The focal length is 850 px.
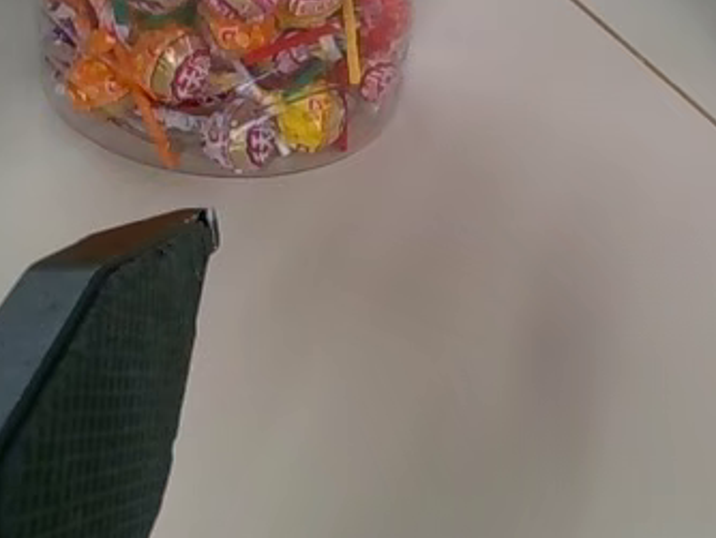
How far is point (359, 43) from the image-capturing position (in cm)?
27.8

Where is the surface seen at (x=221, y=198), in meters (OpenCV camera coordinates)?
(-0.046, -0.025, 0.301)

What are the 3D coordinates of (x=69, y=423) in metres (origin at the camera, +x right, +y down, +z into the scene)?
(-0.022, 0.012, 0.069)

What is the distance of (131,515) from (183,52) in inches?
8.06

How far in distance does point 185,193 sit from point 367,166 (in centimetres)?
6.8

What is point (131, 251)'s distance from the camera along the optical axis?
85 millimetres

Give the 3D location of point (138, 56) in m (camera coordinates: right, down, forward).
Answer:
(-0.068, -0.066, 0.268)

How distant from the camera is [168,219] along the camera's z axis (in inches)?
3.88

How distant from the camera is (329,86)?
281 millimetres

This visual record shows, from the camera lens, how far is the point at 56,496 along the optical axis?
2.67 inches

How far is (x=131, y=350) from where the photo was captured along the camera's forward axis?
0.08 m

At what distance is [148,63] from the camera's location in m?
0.27

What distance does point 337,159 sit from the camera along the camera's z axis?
0.31 metres

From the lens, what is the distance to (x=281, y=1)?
0.25 m
